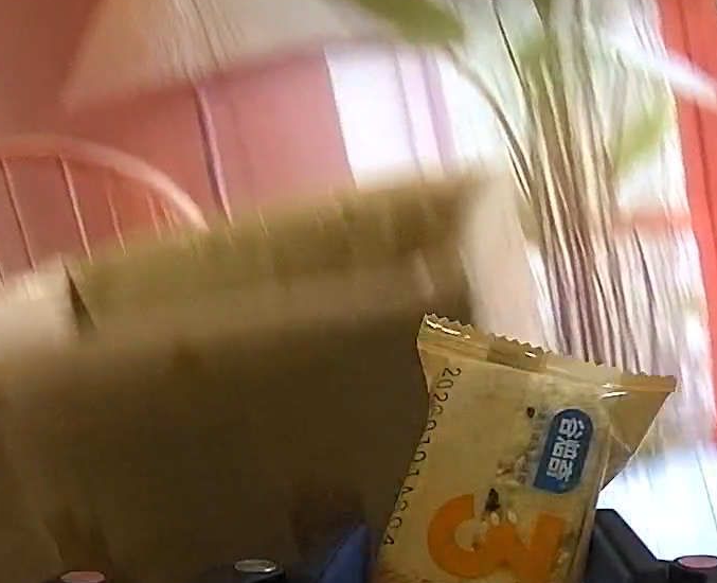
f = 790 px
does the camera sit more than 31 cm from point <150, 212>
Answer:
Yes.
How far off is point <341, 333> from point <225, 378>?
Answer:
Around 4.3 cm.
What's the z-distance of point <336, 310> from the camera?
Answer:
Around 23.9 cm.
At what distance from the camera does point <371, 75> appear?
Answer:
Around 61.8 cm.
